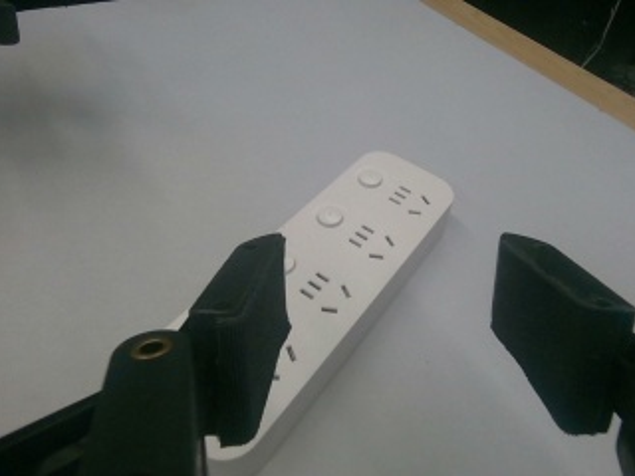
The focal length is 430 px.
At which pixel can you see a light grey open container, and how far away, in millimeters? I can't see the light grey open container here.
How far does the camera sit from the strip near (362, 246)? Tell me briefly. The distance between the lens and the strip near (362, 246) is 236 mm.
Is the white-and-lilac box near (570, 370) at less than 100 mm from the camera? This photo doesn't show any white-and-lilac box.
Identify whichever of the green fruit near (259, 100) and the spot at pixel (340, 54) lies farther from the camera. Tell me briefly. I don't see a green fruit.
